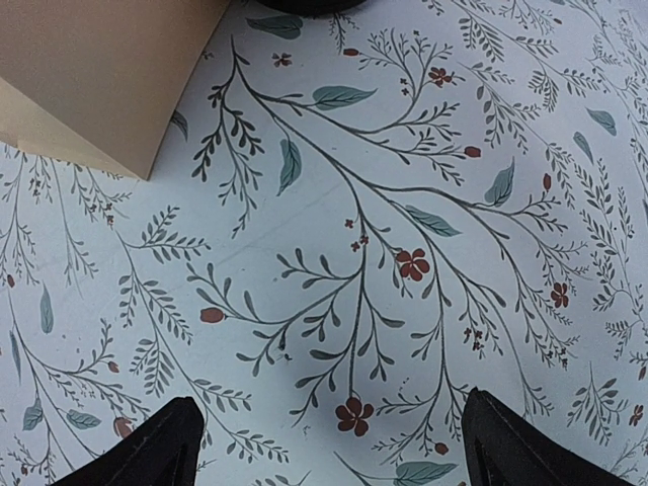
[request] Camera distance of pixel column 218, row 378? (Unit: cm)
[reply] 14.3
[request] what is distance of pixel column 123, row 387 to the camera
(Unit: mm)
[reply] 138
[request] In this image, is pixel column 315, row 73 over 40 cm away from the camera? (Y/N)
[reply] N.
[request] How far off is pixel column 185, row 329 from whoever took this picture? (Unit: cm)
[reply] 14.5
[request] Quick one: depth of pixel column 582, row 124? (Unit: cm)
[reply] 17.5
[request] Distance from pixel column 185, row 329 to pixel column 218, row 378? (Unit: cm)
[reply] 2.7
